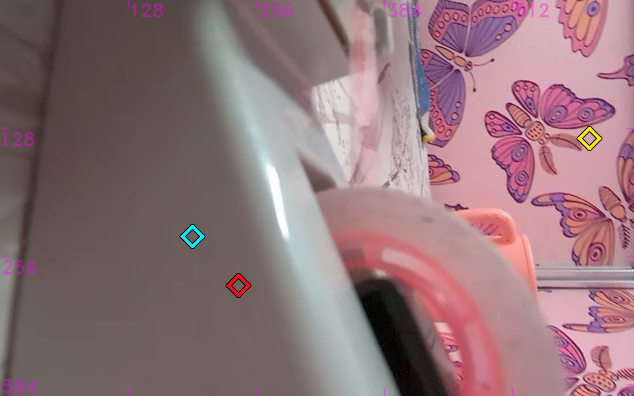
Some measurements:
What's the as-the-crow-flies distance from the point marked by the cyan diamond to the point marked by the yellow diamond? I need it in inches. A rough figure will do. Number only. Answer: 36
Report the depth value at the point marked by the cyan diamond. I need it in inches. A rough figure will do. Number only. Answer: 2
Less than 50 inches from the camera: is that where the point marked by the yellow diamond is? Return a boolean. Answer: true
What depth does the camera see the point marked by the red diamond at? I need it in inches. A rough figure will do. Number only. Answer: 2
